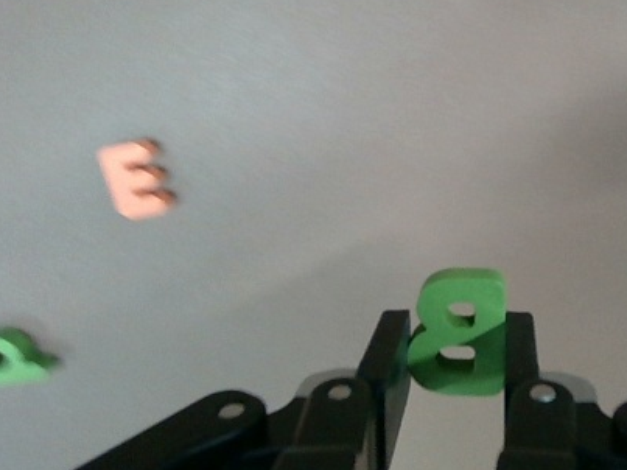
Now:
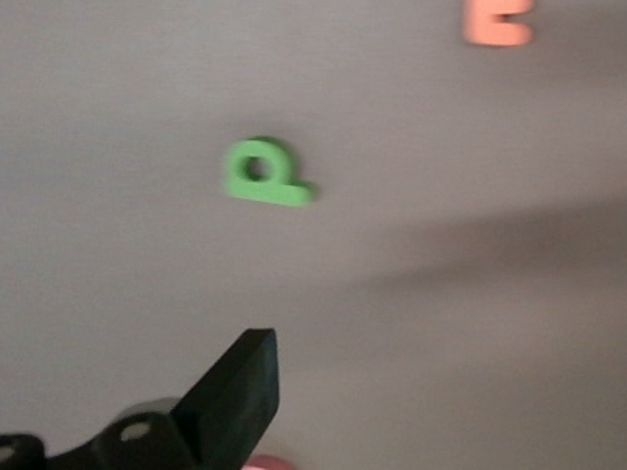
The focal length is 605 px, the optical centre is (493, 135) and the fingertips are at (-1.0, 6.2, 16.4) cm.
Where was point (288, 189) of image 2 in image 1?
[30, 365]
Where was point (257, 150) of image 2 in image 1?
out of view
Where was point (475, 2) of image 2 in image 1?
[113, 188]
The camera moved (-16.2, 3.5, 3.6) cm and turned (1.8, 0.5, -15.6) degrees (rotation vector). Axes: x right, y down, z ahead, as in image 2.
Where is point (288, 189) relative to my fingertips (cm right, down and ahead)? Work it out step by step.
Same point in image 1: (30, 365)
Lens distortion: small
With the camera's turn undone = (30, 365) rotated by (-1.8, -0.5, 15.6) degrees = (-31, 252)
Disparity in x = -31 - 288 = -319 px
Pixels from centre = -31 - 493 = -524 px
Depth = (focal length * move right - pixels from centre * move ahead) / disparity = (605 * (-16.2) - (-524) * 3.6) / (-319) = (-9801 - (-1886.4)) / (-319) = -7914.6 / (-319) = 24.8 cm
Right of the camera = (x - centre x) * depth / focal length = (288 - 493) * 24.8 / 605 = -8.4 cm
Down from the camera = (y - centre y) * depth / focal length = (189 - 135) * 24.8 / 605 = 2.2 cm
From the fingertips = (right, down, depth) - fingertips = (-8.4, 2.2, 24.8) - (-1.0, 6.2, 16.4) = (-7.4, -4.0, 8.4) cm
Between the fingers? no
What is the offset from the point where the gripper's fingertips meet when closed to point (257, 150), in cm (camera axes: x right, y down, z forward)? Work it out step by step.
Same point in image 1: out of view, so can't triangulate
Depth by eye ~ 23.7 cm
Right of the camera = (x - centre x) * depth / focal length = (257 - 493) * 23.7 / 605 = -9.2 cm
Down from the camera = (y - centre y) * depth / focal length = (150 - 135) * 23.7 / 605 = 0.6 cm
From the fingertips = (right, down, depth) - fingertips = (-9.2, 0.6, 23.7) - (-1.0, 6.2, 16.4) = (-8.2, -5.6, 7.3) cm
Between the fingers? no
